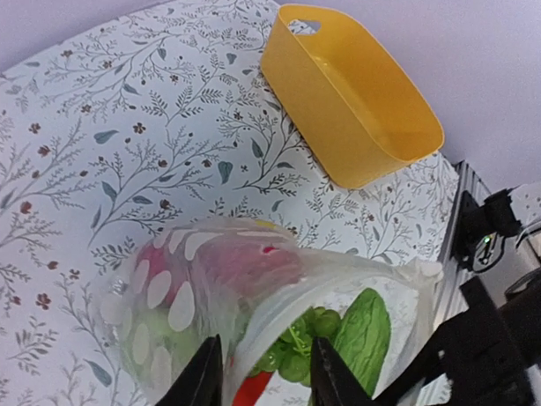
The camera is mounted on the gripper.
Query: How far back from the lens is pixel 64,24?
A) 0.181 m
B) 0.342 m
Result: B
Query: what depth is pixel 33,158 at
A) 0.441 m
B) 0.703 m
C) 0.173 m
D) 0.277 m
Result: D
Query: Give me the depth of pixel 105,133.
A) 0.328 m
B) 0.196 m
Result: A
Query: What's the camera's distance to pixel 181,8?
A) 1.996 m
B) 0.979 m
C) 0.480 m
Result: C
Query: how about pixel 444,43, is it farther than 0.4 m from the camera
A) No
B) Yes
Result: B
